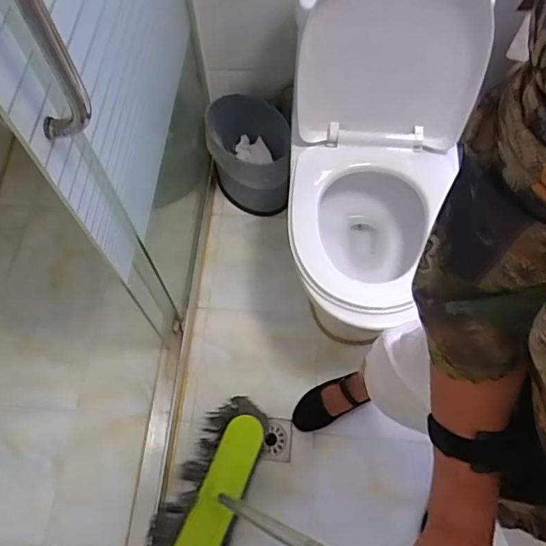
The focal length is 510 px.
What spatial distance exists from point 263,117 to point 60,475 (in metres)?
1.070

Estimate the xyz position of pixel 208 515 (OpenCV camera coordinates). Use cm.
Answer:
(-14.5, 53.4, 113.3)

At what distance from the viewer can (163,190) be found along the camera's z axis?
1.599 m

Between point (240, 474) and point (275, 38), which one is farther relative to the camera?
point (275, 38)

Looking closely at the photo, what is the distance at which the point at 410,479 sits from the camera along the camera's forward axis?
1130 mm

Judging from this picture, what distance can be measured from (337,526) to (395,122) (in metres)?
0.856

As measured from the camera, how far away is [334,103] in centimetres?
106.2

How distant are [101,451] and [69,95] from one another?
93.8cm

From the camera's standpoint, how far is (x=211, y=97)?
1.475m

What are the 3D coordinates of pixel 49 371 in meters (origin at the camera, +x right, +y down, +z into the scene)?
(-0.591, 0.260, 1.334)

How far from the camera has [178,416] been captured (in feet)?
4.124

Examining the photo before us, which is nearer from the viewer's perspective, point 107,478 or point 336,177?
point 336,177

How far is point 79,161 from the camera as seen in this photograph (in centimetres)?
72.1

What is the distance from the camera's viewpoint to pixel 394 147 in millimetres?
1112

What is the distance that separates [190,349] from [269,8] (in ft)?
2.834

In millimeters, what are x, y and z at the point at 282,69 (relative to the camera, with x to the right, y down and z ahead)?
(24, -555, 1396)

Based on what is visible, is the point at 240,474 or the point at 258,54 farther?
the point at 258,54

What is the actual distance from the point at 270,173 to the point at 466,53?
55.2 centimetres

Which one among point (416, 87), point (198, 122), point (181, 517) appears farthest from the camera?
point (198, 122)

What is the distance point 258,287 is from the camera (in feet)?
4.672

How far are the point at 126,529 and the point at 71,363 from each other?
440 mm

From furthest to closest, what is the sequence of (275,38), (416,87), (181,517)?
(275,38)
(181,517)
(416,87)

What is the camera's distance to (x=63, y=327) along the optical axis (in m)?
1.389
